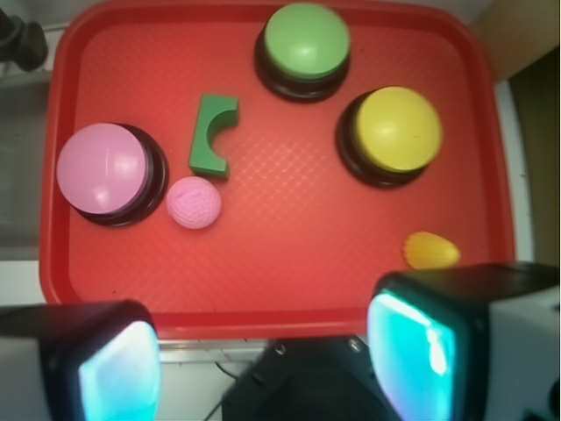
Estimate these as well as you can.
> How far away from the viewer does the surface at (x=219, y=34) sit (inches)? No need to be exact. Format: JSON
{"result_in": 10}
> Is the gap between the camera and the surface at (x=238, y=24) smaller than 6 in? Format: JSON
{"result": false}
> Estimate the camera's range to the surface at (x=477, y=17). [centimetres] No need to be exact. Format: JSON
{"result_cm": 26}
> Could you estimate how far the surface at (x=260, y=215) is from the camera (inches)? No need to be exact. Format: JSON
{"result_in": 10}
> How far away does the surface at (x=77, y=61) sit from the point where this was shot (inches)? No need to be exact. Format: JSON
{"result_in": 10}
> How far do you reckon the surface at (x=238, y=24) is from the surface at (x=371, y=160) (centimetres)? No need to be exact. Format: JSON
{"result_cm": 18}
